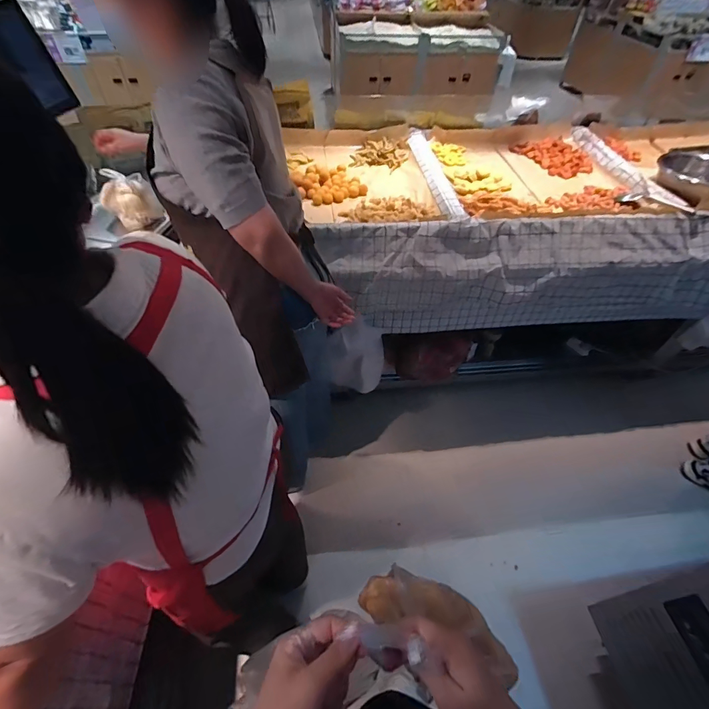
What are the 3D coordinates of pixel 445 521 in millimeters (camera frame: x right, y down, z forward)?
(382, 700, 1619)

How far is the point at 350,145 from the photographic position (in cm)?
178.5

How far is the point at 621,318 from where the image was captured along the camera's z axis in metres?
1.611

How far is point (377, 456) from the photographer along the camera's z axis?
170.4 cm

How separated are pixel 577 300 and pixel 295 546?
1367mm

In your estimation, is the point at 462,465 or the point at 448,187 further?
the point at 462,465

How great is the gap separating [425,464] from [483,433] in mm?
316

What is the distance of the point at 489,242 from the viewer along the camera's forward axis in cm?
131.5

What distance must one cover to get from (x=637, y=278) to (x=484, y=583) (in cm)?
127.9

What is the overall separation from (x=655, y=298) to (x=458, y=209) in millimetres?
891

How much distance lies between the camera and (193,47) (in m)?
0.813

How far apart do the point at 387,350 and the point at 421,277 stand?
52.6cm

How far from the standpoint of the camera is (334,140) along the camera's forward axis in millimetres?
1792

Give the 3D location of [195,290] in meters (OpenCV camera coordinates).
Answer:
(-0.192, -0.078, 0.469)

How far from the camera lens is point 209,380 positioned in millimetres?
449

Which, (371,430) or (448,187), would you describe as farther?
(371,430)

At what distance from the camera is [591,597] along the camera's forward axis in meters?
1.297

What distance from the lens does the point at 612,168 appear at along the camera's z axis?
172.5 centimetres

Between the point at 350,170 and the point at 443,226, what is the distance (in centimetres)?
57.0

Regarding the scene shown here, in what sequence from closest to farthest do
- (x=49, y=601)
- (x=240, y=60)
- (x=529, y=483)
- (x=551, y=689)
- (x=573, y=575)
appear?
(x=49, y=601), (x=240, y=60), (x=551, y=689), (x=573, y=575), (x=529, y=483)

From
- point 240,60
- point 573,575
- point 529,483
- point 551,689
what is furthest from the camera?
point 529,483

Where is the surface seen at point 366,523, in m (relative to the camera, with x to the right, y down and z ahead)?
(0.051, 0.703, 1.605)

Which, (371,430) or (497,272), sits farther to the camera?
(371,430)
